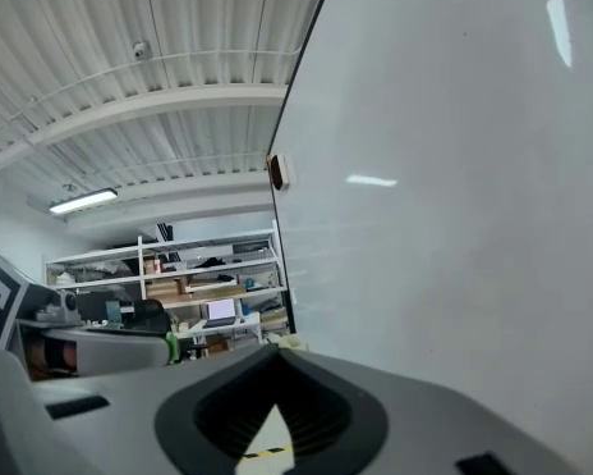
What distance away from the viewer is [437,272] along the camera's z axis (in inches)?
7.22

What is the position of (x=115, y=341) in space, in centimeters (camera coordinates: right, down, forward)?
(-13.6, 7.9, 10.0)

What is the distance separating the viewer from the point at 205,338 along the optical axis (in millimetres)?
2150

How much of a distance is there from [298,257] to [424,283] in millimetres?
414

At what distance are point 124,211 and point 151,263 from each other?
1.317 m

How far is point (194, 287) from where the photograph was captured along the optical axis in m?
2.327

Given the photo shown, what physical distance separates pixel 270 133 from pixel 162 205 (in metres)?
2.204

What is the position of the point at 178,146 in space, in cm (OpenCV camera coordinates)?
(-151.3, -120.1, 212.3)

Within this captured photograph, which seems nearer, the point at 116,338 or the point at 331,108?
the point at 116,338

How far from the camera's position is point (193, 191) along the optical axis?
3006 mm

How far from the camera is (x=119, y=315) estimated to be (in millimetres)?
1486

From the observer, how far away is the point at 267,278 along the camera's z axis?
2.827 metres

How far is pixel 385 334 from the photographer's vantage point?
0.260 metres

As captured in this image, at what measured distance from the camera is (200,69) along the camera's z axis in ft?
4.220

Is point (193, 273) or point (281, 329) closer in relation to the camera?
point (193, 273)

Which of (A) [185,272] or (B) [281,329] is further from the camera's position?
(B) [281,329]

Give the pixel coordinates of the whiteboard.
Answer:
[485, 201]

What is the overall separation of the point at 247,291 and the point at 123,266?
138.51 inches
